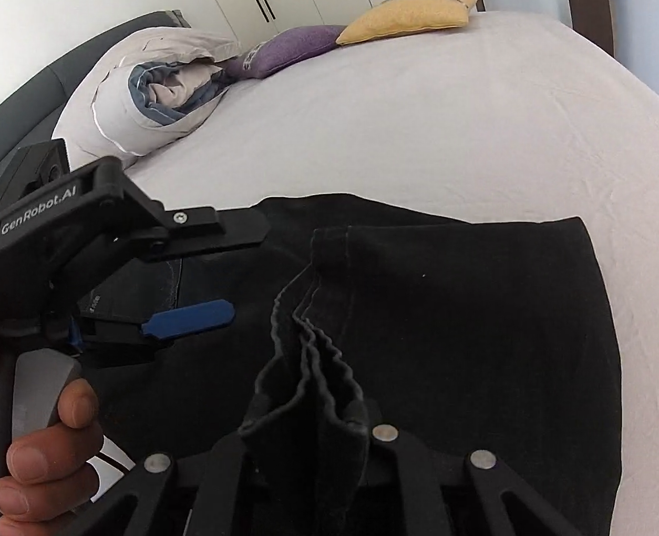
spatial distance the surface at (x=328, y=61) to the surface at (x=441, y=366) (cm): 88.5
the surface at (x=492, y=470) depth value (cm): 6.2
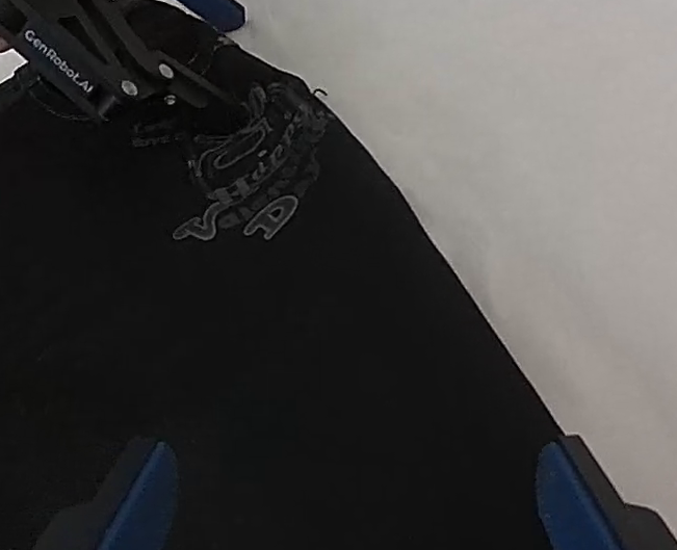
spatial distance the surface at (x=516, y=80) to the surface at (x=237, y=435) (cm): 16.8
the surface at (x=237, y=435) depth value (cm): 18.1
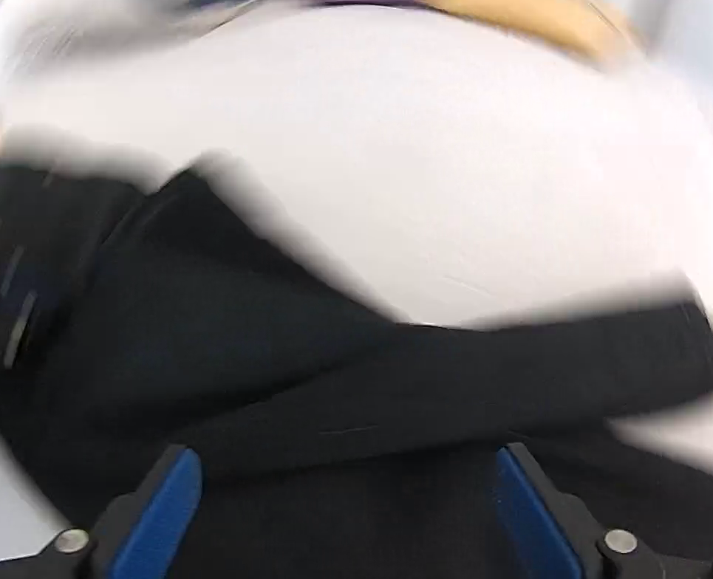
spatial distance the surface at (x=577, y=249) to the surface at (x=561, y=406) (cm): 16.3
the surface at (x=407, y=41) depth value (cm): 72.6
